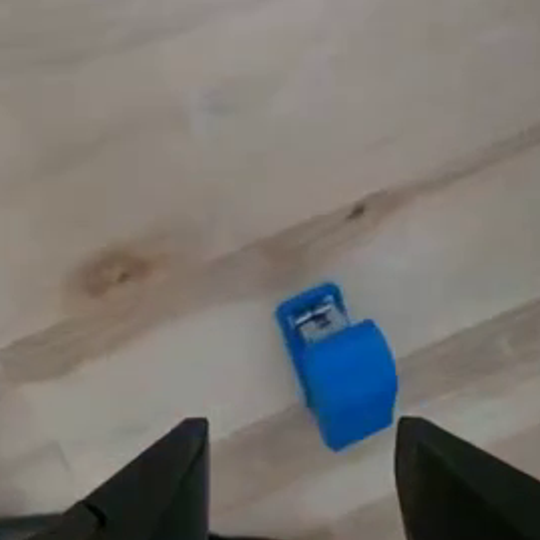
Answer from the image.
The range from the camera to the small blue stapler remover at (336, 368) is 14.3 centimeters.
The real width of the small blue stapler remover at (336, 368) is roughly 2.1 centimeters.
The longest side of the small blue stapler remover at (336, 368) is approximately 3.7 centimeters.
